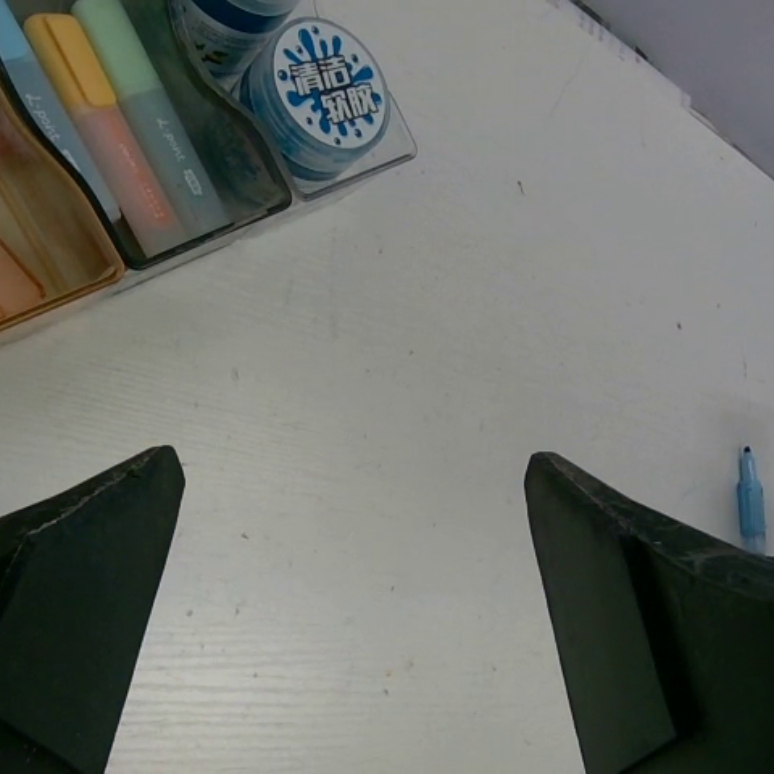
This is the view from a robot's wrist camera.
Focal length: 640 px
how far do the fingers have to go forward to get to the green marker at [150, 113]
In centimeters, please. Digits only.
20.1

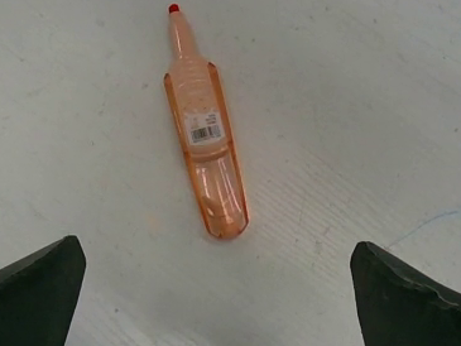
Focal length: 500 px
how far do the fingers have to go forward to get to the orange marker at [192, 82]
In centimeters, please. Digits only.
10.8

